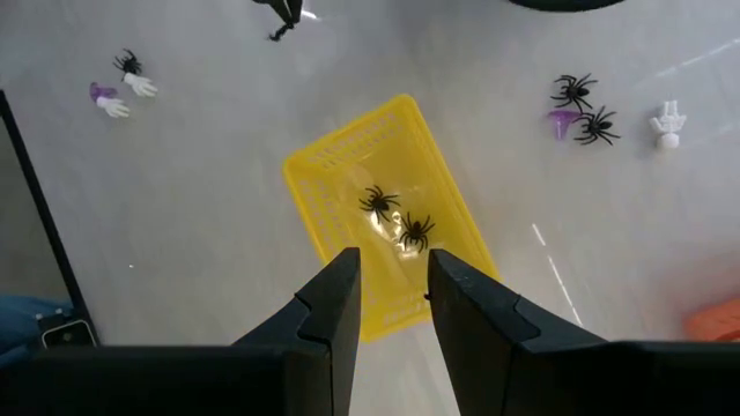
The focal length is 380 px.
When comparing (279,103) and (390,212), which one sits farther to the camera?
(279,103)

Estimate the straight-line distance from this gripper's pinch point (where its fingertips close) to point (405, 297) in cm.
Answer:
22.1

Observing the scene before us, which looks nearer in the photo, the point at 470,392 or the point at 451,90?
the point at 470,392

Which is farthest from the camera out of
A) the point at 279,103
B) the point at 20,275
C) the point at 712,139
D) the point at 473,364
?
the point at 20,275

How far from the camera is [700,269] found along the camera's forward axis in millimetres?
274

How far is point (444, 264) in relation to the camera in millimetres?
94

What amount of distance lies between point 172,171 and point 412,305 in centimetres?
27.5

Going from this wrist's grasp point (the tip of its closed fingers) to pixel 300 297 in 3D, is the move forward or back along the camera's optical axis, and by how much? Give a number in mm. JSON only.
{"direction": "back", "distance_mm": 35}

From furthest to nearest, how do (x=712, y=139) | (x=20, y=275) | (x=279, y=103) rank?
1. (x=20, y=275)
2. (x=279, y=103)
3. (x=712, y=139)

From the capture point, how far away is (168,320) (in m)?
0.388

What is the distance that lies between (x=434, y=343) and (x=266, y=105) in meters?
0.265

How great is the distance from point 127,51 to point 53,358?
461mm

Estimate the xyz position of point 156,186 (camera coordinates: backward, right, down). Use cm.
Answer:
(-38.9, -22.0, -2.1)

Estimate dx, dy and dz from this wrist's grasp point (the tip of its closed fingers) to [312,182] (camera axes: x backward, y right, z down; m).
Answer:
(-0.205, -0.057, -0.039)

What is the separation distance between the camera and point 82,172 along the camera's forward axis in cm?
41.3

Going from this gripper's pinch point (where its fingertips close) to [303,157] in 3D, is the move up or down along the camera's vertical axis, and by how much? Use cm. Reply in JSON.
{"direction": "up", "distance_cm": 5.6}

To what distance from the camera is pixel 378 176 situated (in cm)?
32.7

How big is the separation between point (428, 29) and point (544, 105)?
0.115 meters

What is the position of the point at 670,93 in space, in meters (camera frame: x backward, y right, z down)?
(-0.277, 0.225, -0.084)

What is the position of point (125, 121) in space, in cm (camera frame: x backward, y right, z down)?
(-39.8, -25.9, -9.0)

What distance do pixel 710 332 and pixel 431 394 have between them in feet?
0.690

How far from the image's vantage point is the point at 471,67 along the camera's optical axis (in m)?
0.311

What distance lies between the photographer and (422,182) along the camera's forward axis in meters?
0.318

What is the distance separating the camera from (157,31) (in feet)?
1.268

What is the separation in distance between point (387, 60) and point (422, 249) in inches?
6.54

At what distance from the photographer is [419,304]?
0.297 meters

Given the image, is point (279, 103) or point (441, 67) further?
point (279, 103)
